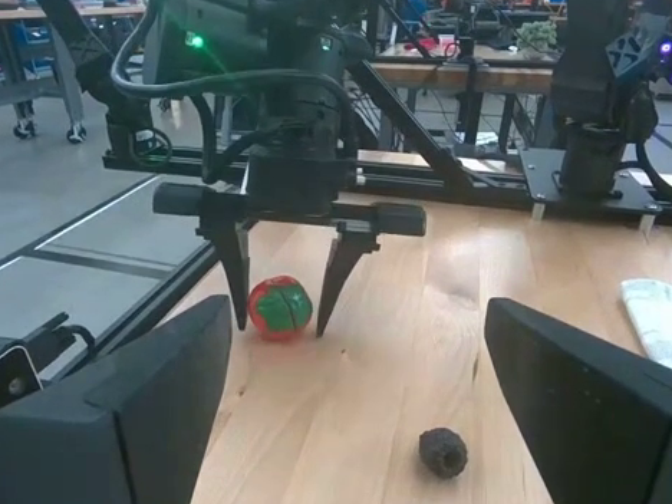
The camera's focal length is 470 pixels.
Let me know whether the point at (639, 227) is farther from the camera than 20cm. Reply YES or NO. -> YES
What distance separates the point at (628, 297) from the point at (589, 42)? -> 25.6cm
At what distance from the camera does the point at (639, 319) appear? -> 34.5cm
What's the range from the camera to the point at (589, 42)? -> 45.5cm
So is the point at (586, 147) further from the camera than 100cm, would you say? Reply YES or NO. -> NO
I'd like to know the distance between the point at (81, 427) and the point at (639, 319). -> 38.7cm
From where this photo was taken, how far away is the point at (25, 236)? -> 224.6cm
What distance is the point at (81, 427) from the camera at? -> 5.1cm
